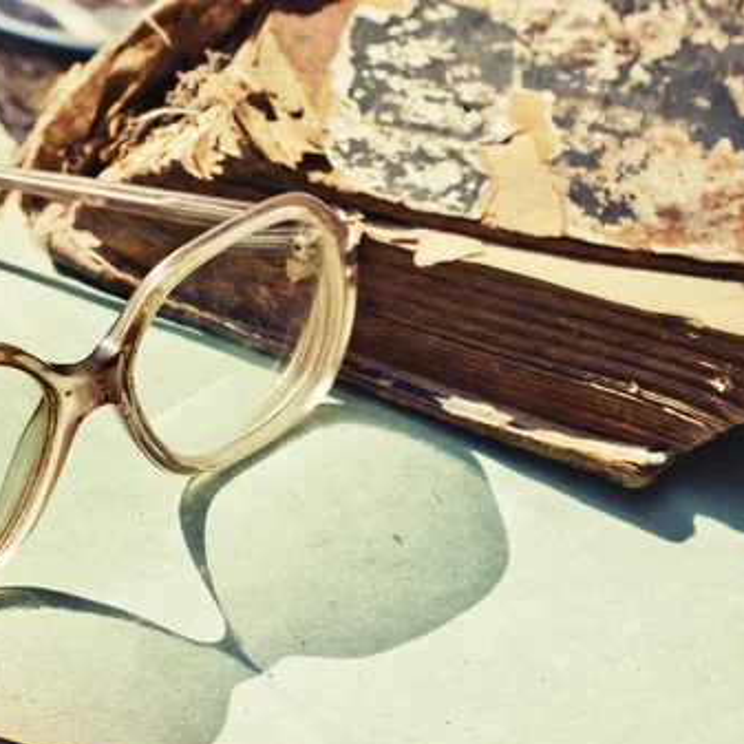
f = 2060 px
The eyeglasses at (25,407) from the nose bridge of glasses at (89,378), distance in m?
0.014 m
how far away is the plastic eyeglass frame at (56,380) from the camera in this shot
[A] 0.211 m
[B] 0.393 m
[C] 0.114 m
[B] 0.393 m
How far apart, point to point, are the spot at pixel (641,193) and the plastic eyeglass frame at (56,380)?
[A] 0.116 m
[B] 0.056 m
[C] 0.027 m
[A] 0.116 m
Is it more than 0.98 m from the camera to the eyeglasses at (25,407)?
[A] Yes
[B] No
[B] No
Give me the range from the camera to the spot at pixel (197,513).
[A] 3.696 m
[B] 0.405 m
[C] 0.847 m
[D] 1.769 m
[B] 0.405 m
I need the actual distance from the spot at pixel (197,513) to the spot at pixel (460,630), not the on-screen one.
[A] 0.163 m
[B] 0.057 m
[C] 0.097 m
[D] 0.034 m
[B] 0.057 m
